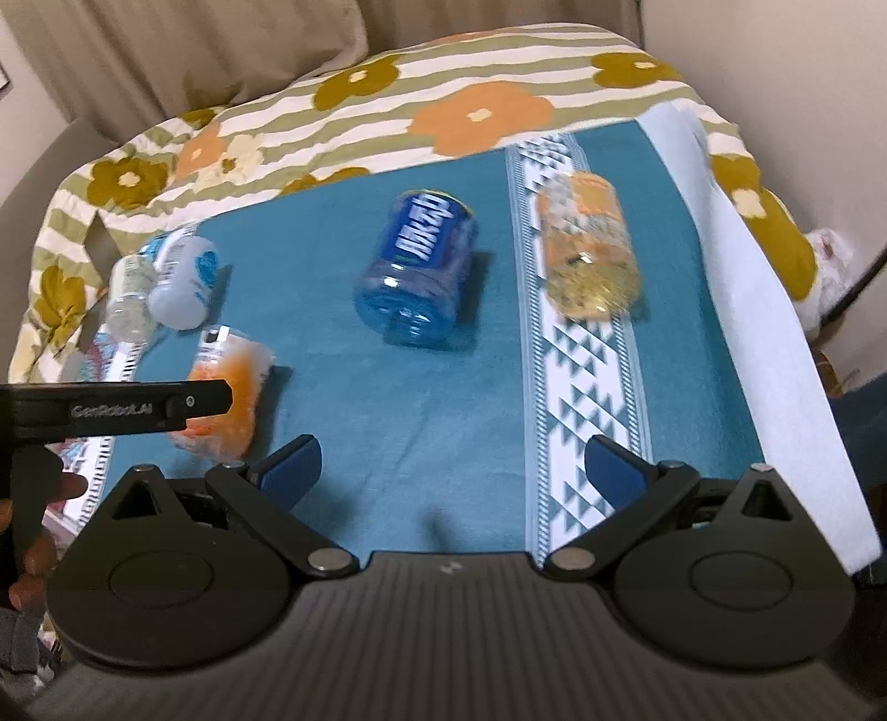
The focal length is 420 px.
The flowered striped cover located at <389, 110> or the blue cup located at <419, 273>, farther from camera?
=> the flowered striped cover
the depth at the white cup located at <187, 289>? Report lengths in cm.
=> 31.6 cm
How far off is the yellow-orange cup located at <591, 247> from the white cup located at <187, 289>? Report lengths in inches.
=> 13.0 in
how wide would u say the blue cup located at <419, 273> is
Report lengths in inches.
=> 2.3 in
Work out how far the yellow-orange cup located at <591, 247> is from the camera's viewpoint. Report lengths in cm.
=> 21.6 cm
